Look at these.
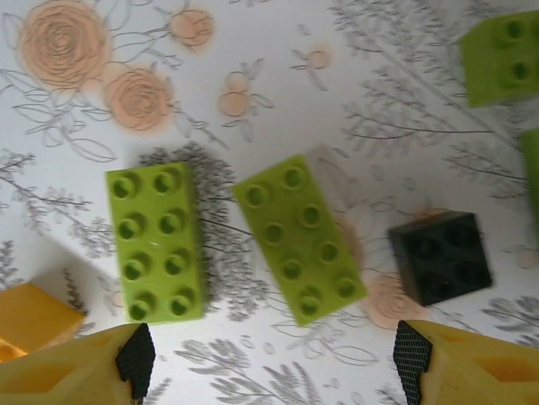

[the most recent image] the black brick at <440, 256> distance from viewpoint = 13.8 centimetres.
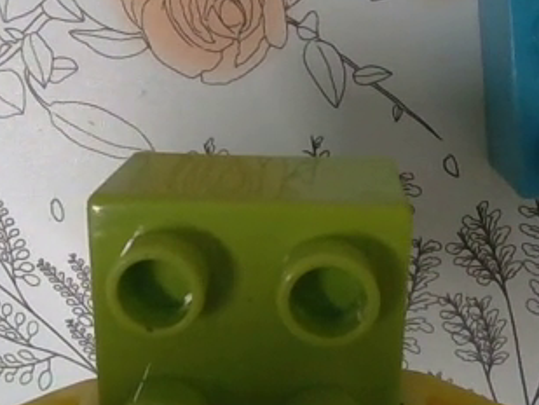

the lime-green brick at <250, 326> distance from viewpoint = 7.1 centimetres.
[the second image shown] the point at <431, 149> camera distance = 12.0 centimetres.
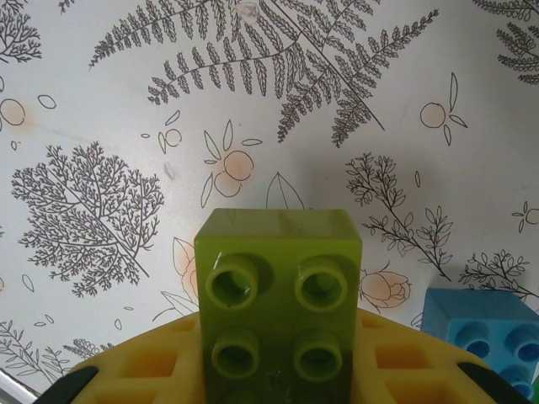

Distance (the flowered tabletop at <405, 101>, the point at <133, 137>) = 9.2 centimetres.
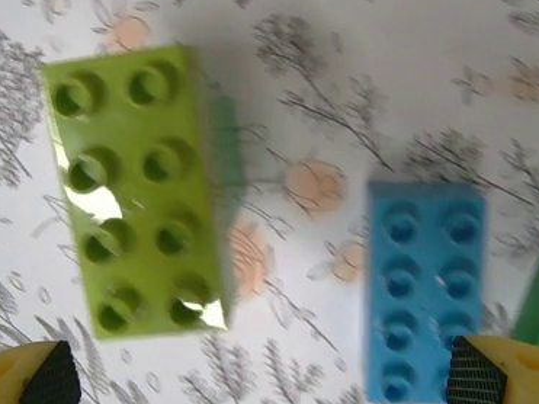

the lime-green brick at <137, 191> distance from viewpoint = 12.0 centimetres.
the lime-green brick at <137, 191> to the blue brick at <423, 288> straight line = 8.7 centimetres.
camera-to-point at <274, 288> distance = 18.8 centimetres.
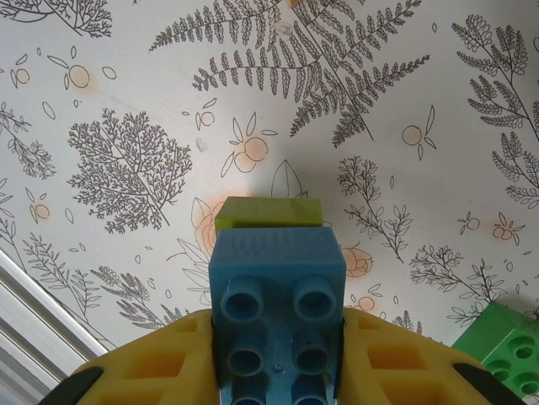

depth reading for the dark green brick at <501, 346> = 15.1 centimetres.
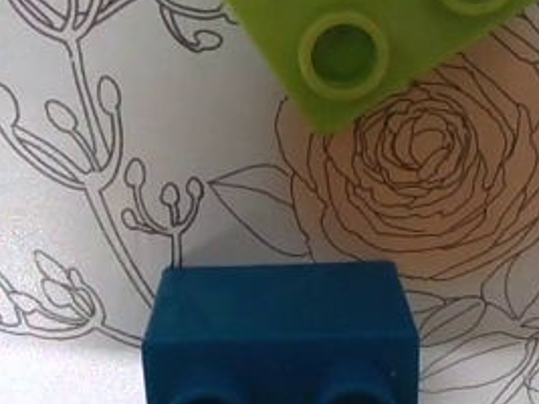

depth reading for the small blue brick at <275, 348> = 9.0 centimetres.
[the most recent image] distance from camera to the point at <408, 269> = 10.7 centimetres.
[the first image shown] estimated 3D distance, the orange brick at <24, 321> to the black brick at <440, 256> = 16.5 centimetres.
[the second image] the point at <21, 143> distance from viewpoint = 12.5 centimetres.
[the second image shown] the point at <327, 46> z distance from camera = 11.5 centimetres.
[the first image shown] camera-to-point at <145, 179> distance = 13.5 centimetres.
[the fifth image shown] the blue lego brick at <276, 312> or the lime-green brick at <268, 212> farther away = The lime-green brick.
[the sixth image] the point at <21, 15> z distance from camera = 9.5 centimetres.
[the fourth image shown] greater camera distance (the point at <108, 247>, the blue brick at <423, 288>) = The blue brick at <423, 288>.
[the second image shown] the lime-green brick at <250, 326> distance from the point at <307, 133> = 5.6 centimetres.
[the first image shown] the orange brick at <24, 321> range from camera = 13.1 centimetres.
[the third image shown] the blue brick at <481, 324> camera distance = 10.6 centimetres.
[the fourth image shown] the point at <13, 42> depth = 17.2 centimetres.
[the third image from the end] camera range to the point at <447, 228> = 15.4 centimetres.
